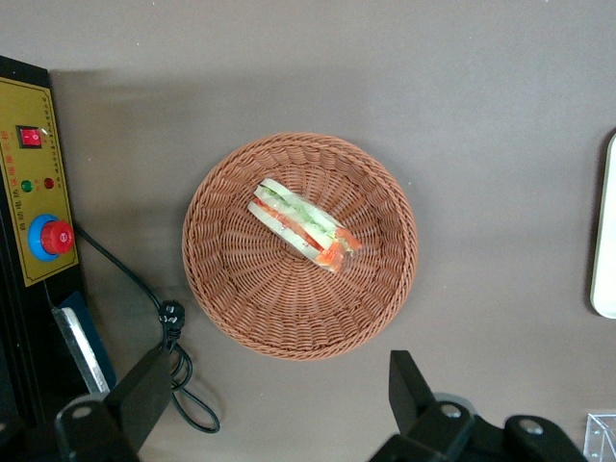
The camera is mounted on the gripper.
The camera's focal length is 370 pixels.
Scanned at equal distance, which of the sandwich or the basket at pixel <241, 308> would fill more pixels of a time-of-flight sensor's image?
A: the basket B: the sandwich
A
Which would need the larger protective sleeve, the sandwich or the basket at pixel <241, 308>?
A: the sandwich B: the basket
B
